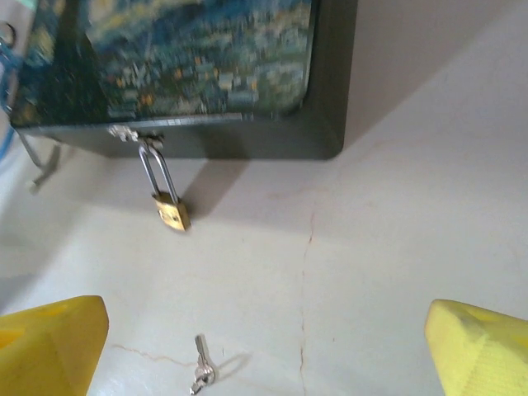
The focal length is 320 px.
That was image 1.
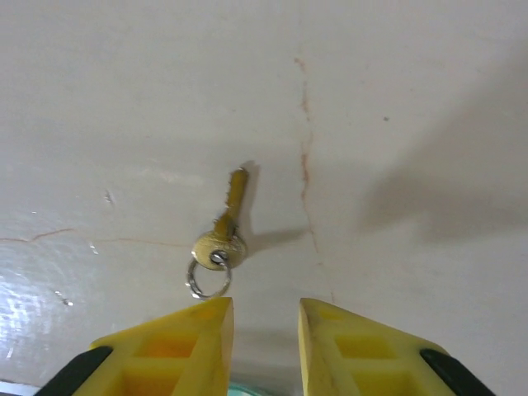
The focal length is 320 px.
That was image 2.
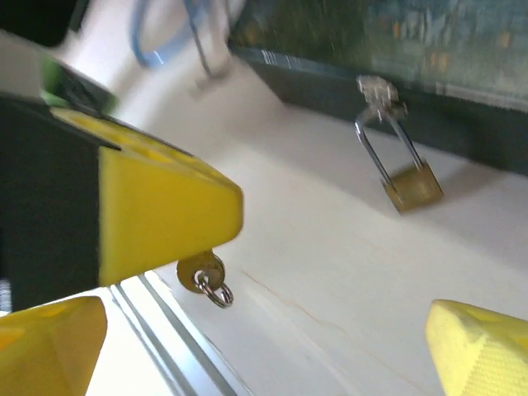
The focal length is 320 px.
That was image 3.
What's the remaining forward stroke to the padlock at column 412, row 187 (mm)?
116mm
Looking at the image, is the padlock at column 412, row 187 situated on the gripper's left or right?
right
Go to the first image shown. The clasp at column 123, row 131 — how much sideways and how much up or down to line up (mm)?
88mm to the left, then 20mm up
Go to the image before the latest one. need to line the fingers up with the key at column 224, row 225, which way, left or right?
left
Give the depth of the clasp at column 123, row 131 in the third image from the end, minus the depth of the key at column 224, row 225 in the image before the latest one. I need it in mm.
103mm
